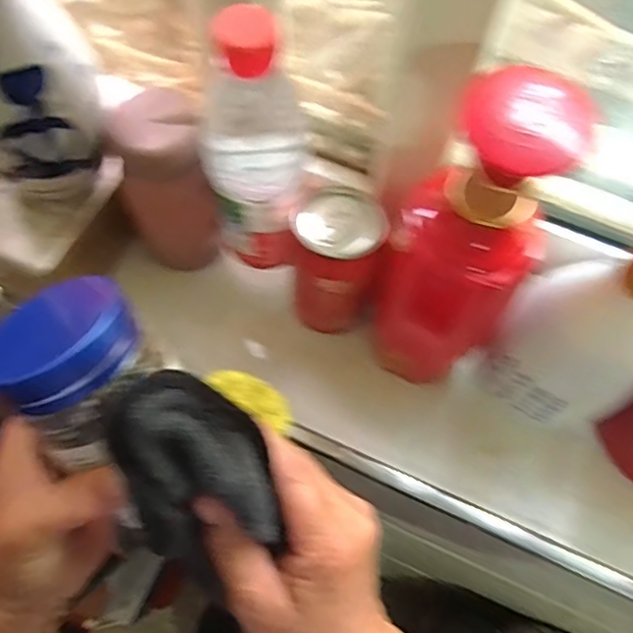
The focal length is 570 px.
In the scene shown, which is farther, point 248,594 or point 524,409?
point 524,409

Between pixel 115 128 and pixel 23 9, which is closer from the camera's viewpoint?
pixel 23 9

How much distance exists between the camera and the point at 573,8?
2.389ft

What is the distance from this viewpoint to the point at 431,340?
360 mm

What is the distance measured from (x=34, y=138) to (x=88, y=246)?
3.82 inches

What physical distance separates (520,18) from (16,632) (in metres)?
0.804

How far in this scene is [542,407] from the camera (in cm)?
36.5

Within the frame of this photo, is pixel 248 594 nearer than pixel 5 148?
Yes

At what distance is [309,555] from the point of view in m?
0.252

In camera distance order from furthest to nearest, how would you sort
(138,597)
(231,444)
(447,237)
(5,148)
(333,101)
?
(138,597) → (333,101) → (5,148) → (447,237) → (231,444)

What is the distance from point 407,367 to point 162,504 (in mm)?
224

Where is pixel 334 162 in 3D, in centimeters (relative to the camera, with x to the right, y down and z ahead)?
(1.3, -11.3, 42.6)

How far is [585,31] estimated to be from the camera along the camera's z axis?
2.426 ft

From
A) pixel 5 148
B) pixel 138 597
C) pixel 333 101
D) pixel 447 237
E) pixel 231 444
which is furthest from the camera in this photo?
pixel 138 597

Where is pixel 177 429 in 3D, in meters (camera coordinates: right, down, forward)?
(-0.054, 0.044, 0.222)

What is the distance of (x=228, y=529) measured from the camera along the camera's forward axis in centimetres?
25.5

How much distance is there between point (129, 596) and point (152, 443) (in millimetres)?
644

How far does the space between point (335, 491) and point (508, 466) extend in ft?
0.816

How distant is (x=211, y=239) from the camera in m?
0.448

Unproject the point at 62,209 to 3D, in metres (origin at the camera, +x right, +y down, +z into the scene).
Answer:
(-0.183, -0.076, 0.412)

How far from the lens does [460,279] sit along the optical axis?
0.308 meters

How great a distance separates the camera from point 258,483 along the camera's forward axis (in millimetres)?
243

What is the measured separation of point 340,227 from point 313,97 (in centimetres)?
12.4
